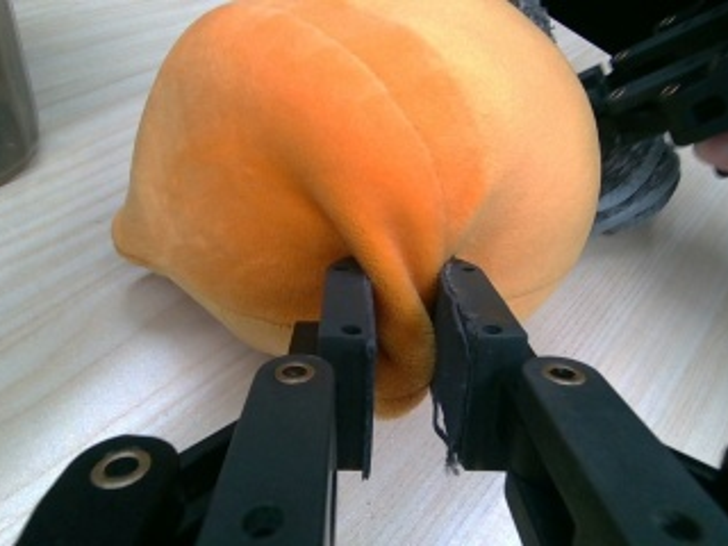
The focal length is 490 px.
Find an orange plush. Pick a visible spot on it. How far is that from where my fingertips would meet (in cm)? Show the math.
Where the fingertips would meet: pixel (402, 301), depth ≈ 11.2 cm
Orange plush: pixel (369, 128), depth ≈ 8.6 cm
Forward = object depth - fingertip depth = 8.6 - 11.2 = -2.6 cm
Right of the fingertips ≈ -0.8 cm
Down from the fingertips ≈ -3.2 cm
Total distance = √(forward² + right² + down²) = √((-2.6)² + (-0.8)² + (-3.2)²) = 4.2 cm
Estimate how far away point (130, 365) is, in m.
0.153
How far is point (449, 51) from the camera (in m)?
0.096
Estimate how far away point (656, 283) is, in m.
0.227
